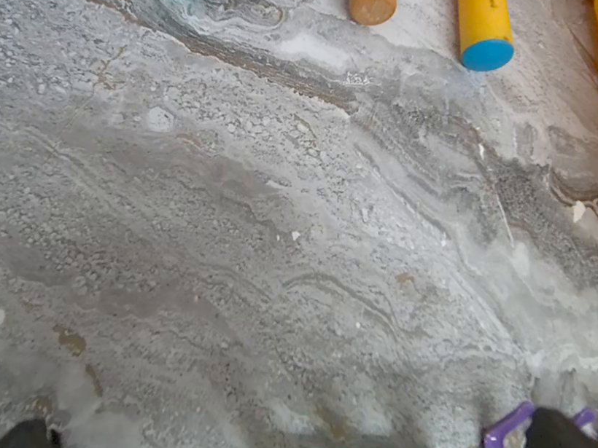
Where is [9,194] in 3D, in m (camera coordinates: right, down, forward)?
(-0.101, -0.010, 0.169)

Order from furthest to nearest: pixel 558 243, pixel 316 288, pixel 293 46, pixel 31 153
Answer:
pixel 558 243 → pixel 293 46 → pixel 316 288 → pixel 31 153

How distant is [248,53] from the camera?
212 millimetres

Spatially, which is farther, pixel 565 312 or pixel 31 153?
pixel 565 312

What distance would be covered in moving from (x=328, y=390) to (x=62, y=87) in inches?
5.82

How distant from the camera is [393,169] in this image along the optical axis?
224mm

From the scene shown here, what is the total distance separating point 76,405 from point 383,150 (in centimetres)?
15.2

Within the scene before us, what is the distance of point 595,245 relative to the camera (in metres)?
0.255

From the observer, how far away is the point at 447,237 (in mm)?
226

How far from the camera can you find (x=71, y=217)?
17.5 cm

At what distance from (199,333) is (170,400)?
2.2cm

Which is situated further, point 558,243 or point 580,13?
point 580,13

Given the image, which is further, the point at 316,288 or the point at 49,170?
the point at 316,288

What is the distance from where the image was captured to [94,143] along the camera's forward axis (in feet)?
0.598

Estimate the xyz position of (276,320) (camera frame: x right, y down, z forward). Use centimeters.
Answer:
(-0.9, 3.3, 19.2)

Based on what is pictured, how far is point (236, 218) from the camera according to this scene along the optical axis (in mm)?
195

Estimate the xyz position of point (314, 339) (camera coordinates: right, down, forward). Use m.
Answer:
(0.006, 0.040, 0.195)

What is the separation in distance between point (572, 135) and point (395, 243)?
0.132 metres

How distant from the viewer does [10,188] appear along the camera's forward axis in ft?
0.557

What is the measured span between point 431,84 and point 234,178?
0.115 metres

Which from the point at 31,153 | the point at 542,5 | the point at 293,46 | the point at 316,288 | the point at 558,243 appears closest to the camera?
the point at 31,153

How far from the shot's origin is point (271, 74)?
214mm

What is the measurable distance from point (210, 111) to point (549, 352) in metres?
0.180
